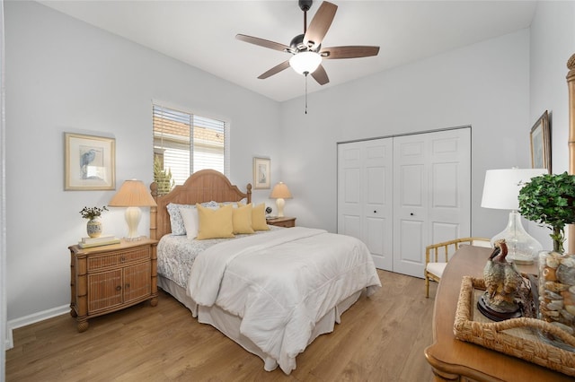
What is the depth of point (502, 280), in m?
0.863
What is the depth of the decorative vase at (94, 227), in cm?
243.8
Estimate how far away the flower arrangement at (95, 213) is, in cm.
251.8
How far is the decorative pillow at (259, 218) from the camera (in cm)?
351.0
